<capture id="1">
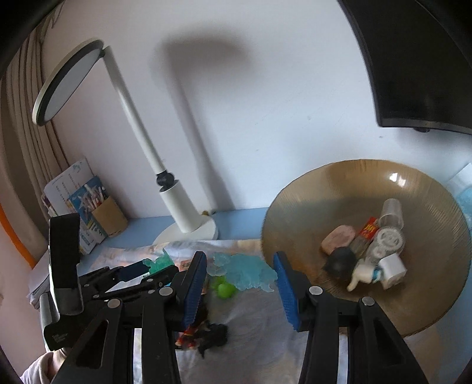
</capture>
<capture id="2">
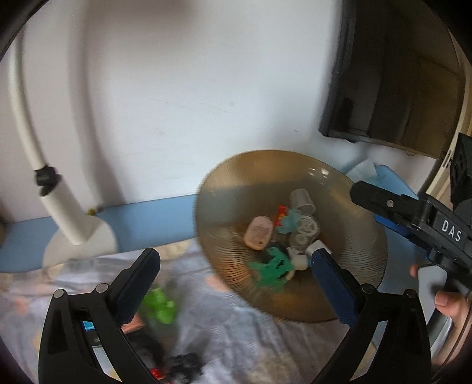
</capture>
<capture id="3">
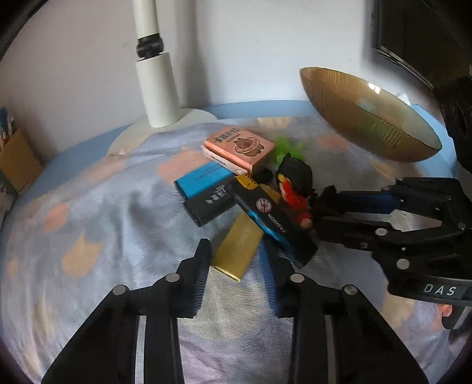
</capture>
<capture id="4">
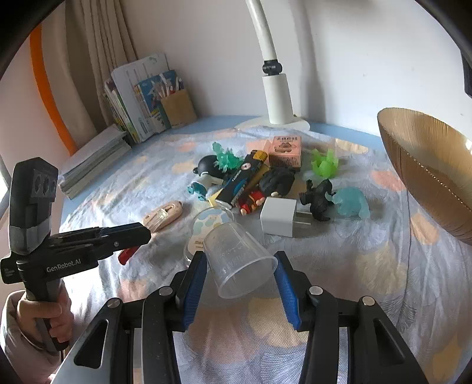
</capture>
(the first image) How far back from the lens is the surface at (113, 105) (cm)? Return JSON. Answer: {"estimate_cm": 33.3}
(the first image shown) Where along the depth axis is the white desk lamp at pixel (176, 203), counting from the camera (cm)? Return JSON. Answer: {"estimate_cm": 33.2}
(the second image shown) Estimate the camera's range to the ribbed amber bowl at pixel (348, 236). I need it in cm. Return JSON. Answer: {"estimate_cm": 25.8}
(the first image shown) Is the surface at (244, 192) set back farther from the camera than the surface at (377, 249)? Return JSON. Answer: {"estimate": true}
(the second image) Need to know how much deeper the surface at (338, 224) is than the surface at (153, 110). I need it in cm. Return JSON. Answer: {"estimate_cm": 7.6}
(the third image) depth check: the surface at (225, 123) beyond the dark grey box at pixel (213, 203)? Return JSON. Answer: {"estimate": true}
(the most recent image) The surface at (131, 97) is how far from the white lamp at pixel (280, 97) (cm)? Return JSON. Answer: {"estimate_cm": 50.6}
